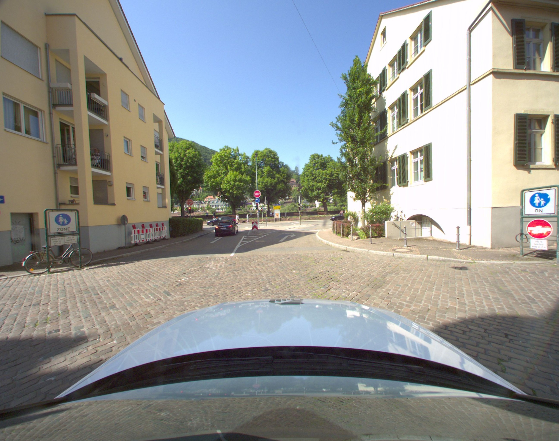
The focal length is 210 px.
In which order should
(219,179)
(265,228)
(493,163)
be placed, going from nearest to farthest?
(493,163)
(265,228)
(219,179)

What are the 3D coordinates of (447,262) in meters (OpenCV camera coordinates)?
(5.18, 1.35, 6.62)

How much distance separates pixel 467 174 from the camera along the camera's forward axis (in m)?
8.53

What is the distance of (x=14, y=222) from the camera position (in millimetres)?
8270

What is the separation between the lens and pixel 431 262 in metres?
6.59

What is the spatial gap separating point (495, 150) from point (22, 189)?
18.5m

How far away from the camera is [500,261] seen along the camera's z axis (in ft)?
20.9

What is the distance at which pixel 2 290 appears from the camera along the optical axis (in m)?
5.18

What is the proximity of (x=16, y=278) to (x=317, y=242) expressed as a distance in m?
12.0

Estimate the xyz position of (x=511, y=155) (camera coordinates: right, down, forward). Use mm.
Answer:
(8469, -2352, 7756)

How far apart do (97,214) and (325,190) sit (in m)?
42.9

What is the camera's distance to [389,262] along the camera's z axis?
6.83 metres

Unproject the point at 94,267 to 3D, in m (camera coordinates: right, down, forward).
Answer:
(-6.76, 1.73, 7.49)

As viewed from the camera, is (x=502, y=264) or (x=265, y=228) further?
(x=265, y=228)

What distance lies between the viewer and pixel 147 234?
14197 millimetres

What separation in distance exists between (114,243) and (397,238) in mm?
15468

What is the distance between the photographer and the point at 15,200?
8.28m

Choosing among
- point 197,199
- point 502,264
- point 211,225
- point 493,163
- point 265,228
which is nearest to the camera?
point 502,264

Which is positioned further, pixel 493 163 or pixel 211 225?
pixel 211 225

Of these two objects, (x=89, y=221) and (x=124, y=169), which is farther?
(x=124, y=169)

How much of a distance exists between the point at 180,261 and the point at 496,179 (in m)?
12.2

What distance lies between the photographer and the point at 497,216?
7.80 metres

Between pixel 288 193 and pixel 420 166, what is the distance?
38299 mm
